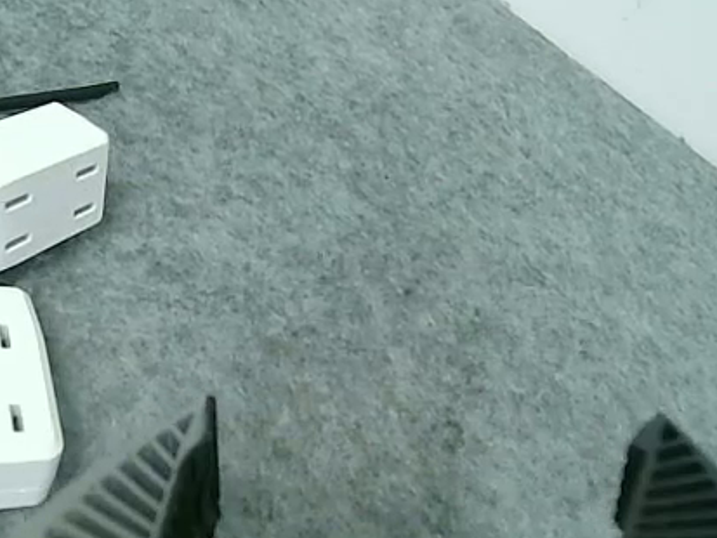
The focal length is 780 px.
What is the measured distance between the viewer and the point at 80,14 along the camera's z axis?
0.254 metres

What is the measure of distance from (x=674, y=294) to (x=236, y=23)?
21.9cm

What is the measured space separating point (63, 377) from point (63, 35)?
0.392 ft

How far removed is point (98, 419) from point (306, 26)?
19.2 cm

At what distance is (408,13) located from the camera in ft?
1.198

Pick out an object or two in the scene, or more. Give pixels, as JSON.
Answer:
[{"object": "cord", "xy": [9, 190]}]

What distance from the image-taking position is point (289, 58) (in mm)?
299

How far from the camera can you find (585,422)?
278mm

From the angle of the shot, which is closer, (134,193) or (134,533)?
(134,533)

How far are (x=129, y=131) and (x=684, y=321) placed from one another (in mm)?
246

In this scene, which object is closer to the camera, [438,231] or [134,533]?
[134,533]

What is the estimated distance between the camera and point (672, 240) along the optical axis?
37.9 cm

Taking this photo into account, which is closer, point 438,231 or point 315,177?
point 315,177

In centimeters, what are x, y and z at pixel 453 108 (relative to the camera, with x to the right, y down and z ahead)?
(4.1, -6.9, 34.1)

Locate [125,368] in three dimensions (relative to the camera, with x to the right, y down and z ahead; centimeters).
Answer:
(-5.9, 2.5, 19.5)

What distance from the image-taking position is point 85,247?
207 mm

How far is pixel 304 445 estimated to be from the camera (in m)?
0.211

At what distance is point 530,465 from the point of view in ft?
0.829
